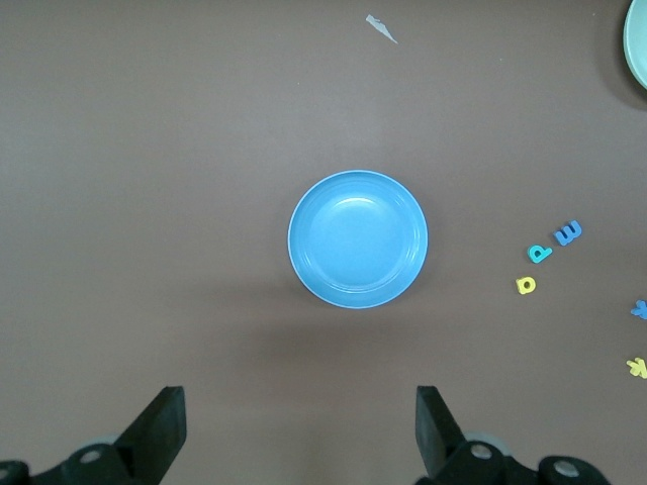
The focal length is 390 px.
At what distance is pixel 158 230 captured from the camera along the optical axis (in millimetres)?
573

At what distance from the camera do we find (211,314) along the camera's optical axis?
590 mm

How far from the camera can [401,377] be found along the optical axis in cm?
60.5

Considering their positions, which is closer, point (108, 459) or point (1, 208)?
point (108, 459)

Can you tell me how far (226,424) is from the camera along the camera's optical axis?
61.3 centimetres

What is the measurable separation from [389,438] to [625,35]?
0.671 metres

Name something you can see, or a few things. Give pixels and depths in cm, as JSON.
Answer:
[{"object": "blue plate", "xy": [359, 238], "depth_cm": 57.1}]

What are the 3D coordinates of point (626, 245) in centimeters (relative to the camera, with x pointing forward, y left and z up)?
(58.3, -45.0, 0.3)

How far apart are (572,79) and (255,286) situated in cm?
54.4

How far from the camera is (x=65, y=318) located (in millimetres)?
589

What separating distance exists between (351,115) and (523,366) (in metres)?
0.463

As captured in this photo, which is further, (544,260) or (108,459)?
(544,260)

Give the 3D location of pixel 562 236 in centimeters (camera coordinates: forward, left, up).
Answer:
(57.5, -34.9, 1.5)

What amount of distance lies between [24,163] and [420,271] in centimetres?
59.6

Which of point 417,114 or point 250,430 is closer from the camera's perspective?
point 417,114

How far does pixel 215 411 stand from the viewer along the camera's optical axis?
0.610 metres

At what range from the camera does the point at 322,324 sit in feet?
1.948

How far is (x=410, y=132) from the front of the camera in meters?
0.558
